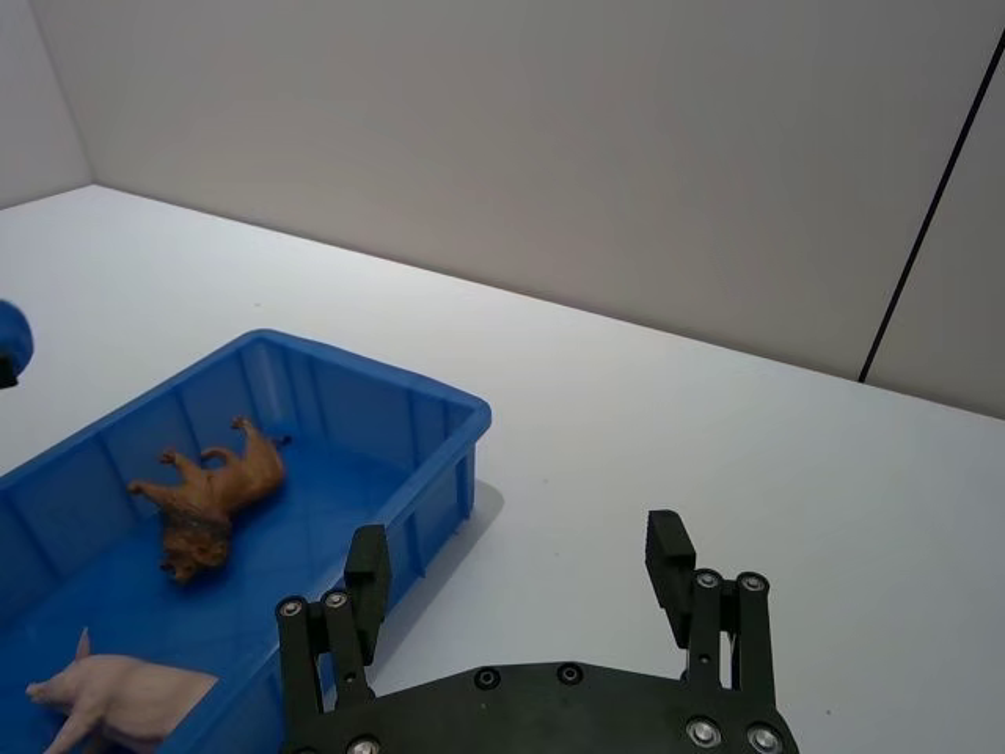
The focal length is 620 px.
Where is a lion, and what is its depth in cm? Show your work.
Pixel: (211, 497)
Edge pixels: (162, 524), (283, 468)
Apparent size = sqrt((283 - 162)**2 + (524 - 468)**2) = 133 px
Actual size ~ 7.0 cm
Distance = focal length * actual size / apparent size = 620 * 7.0 / 133 = 32.6 cm
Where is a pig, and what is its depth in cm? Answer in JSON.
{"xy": [116, 695], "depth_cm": 23.8}
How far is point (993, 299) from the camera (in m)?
0.411
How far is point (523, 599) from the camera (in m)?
0.317
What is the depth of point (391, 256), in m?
0.648
